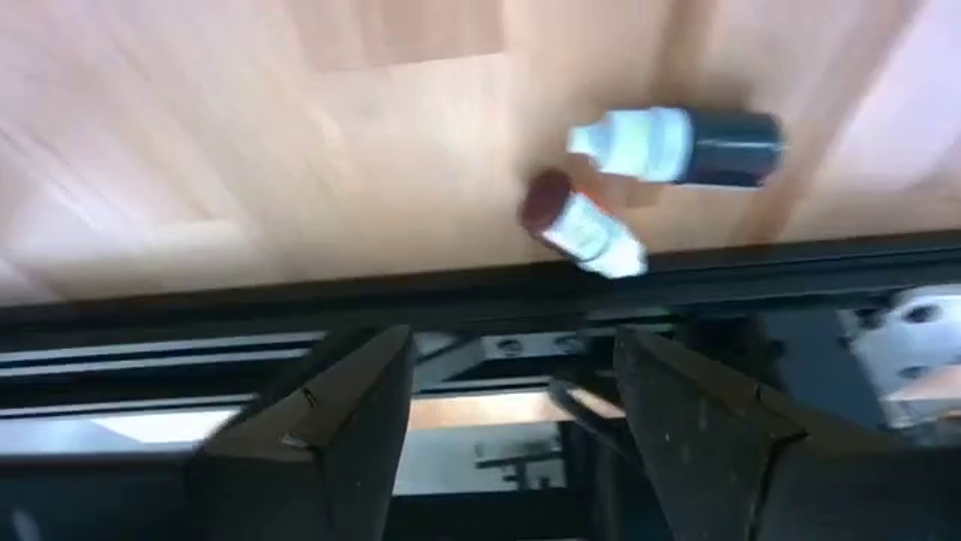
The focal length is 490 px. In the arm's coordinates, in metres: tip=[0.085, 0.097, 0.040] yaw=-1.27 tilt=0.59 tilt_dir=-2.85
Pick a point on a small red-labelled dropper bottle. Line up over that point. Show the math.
Small red-labelled dropper bottle: at (565, 220)
Spot straight below the gripper: (517, 181)
Offset right in the image ≈ 0.013 m
Offset up in the image ≈ -0.002 m
Image right, in the arm's axes = (cos(yaw), sin(yaw)) = (cos(-1.27), sin(-1.27)) = (0.296, -0.955)
Image up, in the arm's axes = (-sin(yaw), cos(yaw)) = (0.955, 0.296)
Move = offset right × image right + offset up × image up = 0.013 × (0.296, -0.955) + (-0.002) × (0.955, 0.296) = (0.002, -0.013) m
New position = tip + move = (0.085, 0.097) + (0.002, -0.013) = (0.087, 0.084) m
Distance to move = √(0.002² + (-0.013)²) = 0.013 m
Lined up before moving (within 0.02 m)? 0.013 < 0.02, so yes
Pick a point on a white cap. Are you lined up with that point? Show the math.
White cap: at (622, 262)
Spot straight below the gripper: (517, 181)
Offset right in the image ≈ 0.034 m
Offset up in the image ≈ -0.025 m
Image right, in the arm's axes = (cos(yaw), sin(yaw)) = (cos(-1.27), sin(-1.27)) = (0.296, -0.955)
Image up, in the arm's axes = (-sin(yaw), cos(yaw)) = (0.955, 0.296)
Move = offset right × image right + offset up × image up = 0.034 × (0.296, -0.955) + (-0.025) × (0.955, 0.296) = (-0.014, -0.040) m
New position = tip + move = (0.085, 0.097) + (-0.014, -0.040) = (0.071, 0.057) m
Distance to move = √((-0.014)² + (-0.040)²) = 0.042 m
Lined up (within 0.02 m)? 0.042 ≥ 0.02, so no
